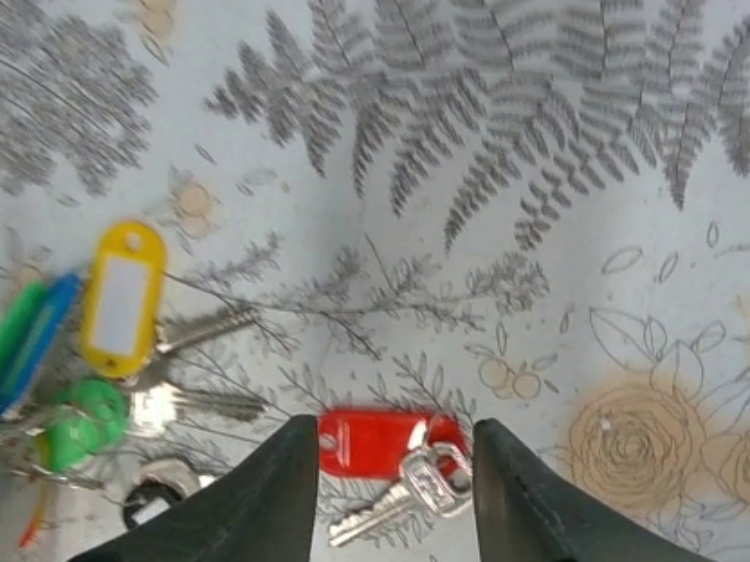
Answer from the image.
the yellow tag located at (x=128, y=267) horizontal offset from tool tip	8 centimeters left
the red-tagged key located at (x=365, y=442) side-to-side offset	1 centimeter left
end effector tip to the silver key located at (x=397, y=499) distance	8 centimeters
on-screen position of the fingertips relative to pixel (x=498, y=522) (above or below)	above
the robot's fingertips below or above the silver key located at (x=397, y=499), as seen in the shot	above
